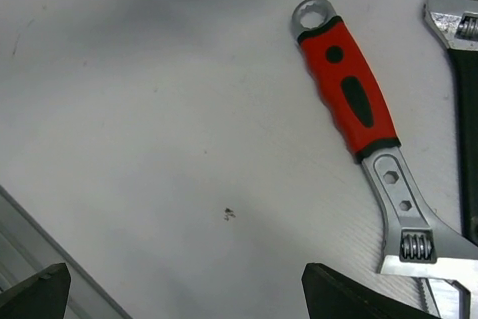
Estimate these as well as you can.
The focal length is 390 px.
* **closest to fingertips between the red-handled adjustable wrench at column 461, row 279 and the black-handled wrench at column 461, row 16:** The red-handled adjustable wrench
